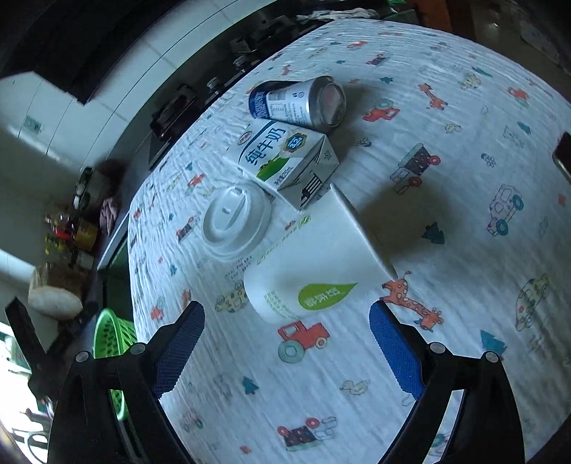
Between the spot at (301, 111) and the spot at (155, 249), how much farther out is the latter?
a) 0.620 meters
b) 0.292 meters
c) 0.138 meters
c)
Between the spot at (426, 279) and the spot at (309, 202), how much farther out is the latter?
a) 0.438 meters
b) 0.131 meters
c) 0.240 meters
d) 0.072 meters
d)
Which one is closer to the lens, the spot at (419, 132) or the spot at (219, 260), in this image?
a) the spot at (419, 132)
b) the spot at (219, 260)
a)
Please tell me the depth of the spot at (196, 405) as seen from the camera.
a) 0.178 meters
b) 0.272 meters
a)
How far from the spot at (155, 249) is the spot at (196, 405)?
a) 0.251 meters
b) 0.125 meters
a)
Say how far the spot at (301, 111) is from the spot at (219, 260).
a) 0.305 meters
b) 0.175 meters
b)
